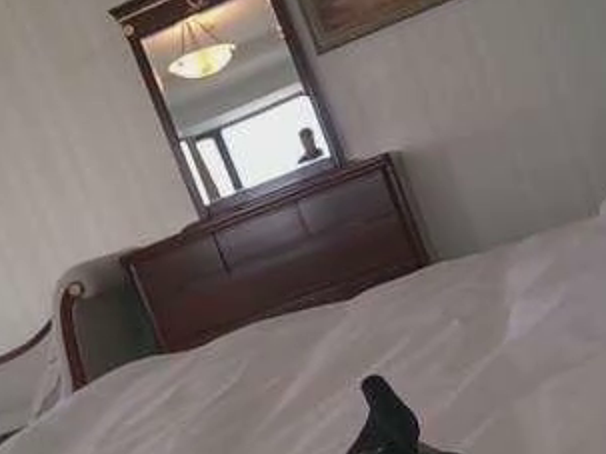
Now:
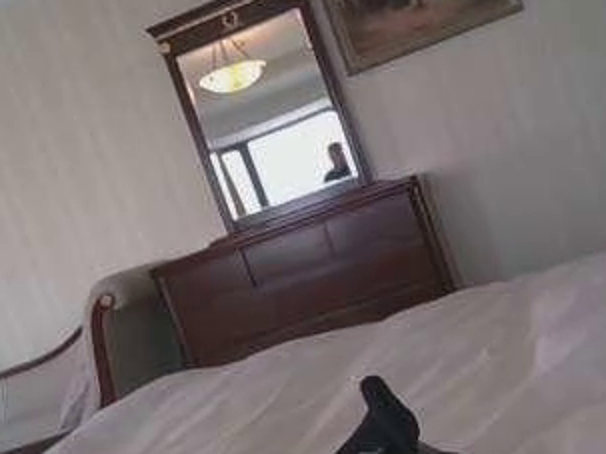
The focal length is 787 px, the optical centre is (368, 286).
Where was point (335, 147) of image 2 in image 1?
[306, 131]
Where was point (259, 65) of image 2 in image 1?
[228, 48]
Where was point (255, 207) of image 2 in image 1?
[228, 191]
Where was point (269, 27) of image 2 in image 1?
[235, 6]
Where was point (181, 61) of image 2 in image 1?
[146, 43]
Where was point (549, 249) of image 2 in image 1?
[526, 225]
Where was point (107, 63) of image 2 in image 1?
[69, 47]
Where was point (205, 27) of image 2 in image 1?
[169, 7]
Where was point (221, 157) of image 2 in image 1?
[193, 144]
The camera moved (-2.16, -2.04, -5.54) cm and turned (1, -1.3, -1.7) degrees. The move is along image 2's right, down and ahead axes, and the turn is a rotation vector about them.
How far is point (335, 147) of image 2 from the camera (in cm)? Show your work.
In image 1: (306, 131)
Lens distortion: small
Corrected for the turn = (306, 131) rotated by (-1, 1.3, 1.7) degrees = (329, 144)
Disparity in x = 329 - 335 = -6 px, too small to triangulate
Depth ≈ 348.2 cm
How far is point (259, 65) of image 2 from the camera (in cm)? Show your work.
In image 1: (228, 48)
Lens distortion: small
Corrected for the turn = (228, 48) rotated by (-1, 1.3, 1.7) degrees = (254, 60)
Disparity in x = 254 - 259 = -5 px, too small to triangulate
Depth ≈ 346.3 cm
